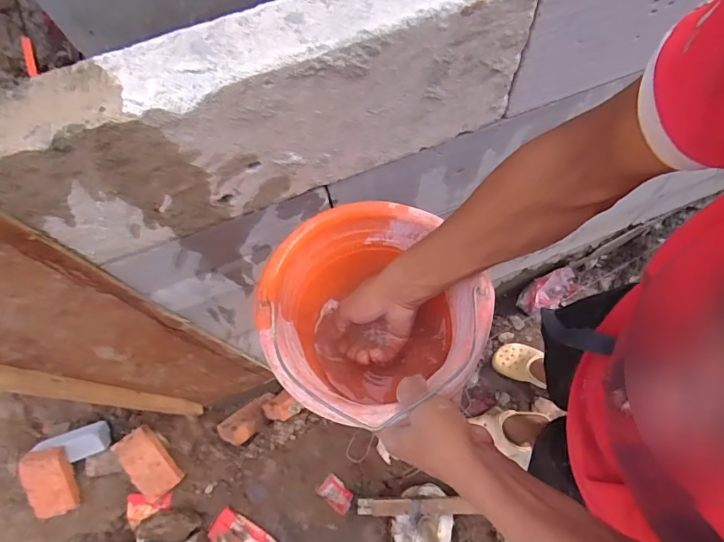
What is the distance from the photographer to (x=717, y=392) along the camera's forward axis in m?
0.26

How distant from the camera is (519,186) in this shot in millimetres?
400

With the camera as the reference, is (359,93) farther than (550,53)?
No

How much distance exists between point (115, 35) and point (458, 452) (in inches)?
63.89

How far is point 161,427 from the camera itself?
1339mm

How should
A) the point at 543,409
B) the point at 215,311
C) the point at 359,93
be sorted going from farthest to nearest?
1. the point at 543,409
2. the point at 215,311
3. the point at 359,93

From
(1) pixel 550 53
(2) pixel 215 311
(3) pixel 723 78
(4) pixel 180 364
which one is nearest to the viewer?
(3) pixel 723 78

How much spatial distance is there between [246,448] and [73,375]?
0.67 m

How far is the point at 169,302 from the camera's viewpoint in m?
0.69

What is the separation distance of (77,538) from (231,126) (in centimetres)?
138.5

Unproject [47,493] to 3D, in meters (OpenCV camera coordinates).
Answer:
(-0.801, 0.570, 1.232)

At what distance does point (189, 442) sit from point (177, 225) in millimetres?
1026

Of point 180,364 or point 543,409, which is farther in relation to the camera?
point 543,409

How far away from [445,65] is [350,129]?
11.4cm

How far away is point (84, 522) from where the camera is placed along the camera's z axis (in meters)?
1.30

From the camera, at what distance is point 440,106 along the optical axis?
514 mm

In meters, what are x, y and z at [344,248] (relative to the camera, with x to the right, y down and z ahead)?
(-0.022, -0.029, 0.594)

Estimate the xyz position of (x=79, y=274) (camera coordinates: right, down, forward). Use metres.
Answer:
(-0.316, 0.004, 0.539)

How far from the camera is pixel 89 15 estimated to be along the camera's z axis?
1.38m

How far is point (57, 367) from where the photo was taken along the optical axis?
28.74 inches

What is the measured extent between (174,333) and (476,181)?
0.55m

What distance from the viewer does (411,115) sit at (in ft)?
1.68

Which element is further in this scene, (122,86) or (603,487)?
(603,487)
